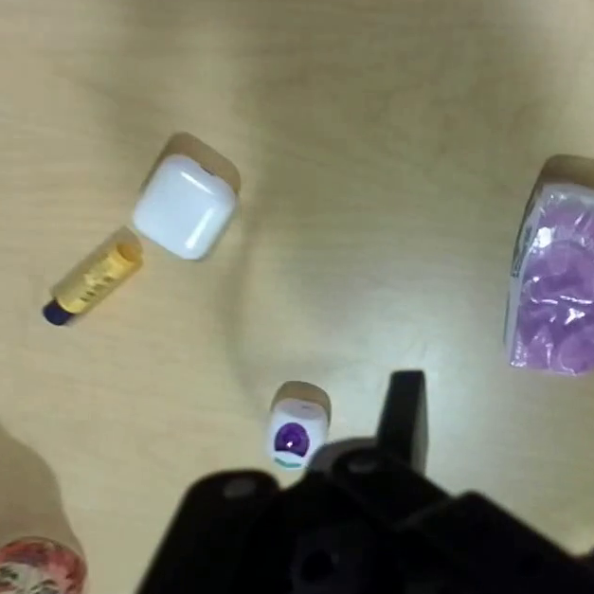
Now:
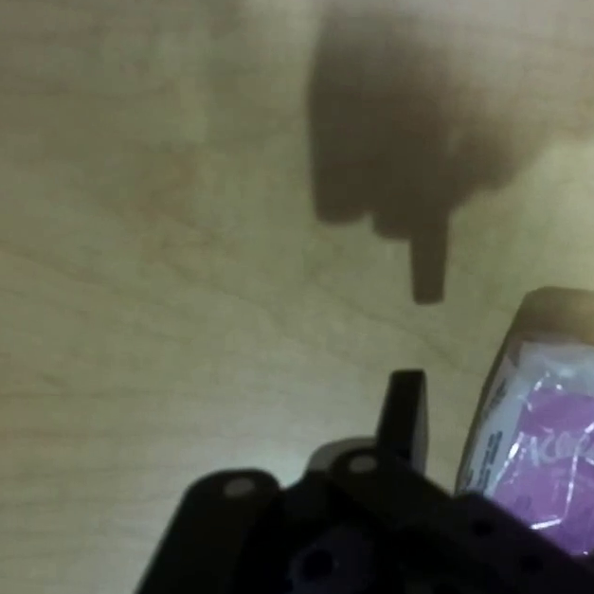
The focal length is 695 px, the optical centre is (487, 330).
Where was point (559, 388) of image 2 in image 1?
[558, 203]
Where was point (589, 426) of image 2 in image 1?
[574, 224]
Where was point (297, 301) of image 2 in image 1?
[435, 163]
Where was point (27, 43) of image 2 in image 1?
[319, 48]
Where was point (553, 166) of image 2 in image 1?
[559, 92]
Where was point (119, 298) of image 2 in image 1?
[357, 163]
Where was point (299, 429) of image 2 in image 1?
[437, 227]
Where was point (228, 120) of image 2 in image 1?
[404, 78]
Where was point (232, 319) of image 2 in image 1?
[406, 172]
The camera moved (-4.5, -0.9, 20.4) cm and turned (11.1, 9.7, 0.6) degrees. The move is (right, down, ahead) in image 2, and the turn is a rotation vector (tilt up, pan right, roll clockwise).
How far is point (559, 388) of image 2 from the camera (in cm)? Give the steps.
Same point in image 1: (558, 203)
Lens distortion: small
Without the rotation = (558, 203) rotated by (-11.1, -9.7, -0.6) degrees = (439, 339)
Parallax in x = 439 - 559 = -120 px
Pixels from centre = 439 - 487 = -48 px
Depth = (focal length * move right - pixels from centre * move ahead) / parallax = (695 * (-4.5) - (-48) * 20.4) / (-120) = (-3127.5 - (-979.2)) / (-120) = -2148.3 / (-120) = 17.9 cm
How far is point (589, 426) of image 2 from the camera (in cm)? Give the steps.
Same point in image 1: (574, 224)
Lens distortion: small
Without the rotation = (574, 224) rotated by (-11.1, -9.7, -0.6) degrees = (455, 360)
Parallax in x = 455 - 589 = -134 px
Pixels from centre = 455 - 487 = -32 px
Depth = (focal length * move right - pixels from centre * move ahead) / parallax = (695 * (-4.5) - (-32) * 20.4) / (-134) = (-3127.5 - (-652.8)) / (-134) = -2474.7 / (-134) = 18.5 cm
